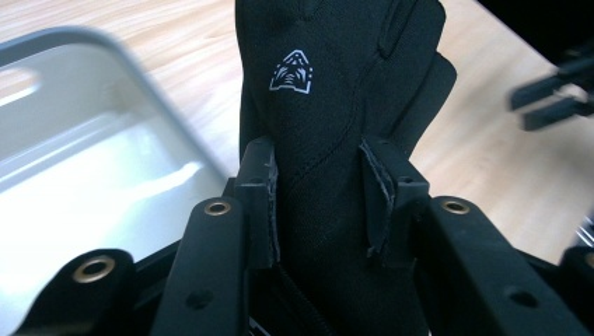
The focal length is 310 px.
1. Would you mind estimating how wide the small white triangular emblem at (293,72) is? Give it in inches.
Looks like 0.5 inches.
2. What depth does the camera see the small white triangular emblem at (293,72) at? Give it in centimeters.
Depth: 9.2 centimeters.
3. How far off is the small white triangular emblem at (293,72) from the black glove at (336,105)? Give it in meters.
roughly 0.017 meters
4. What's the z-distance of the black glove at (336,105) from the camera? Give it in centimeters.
About 9.2 centimeters from the camera.
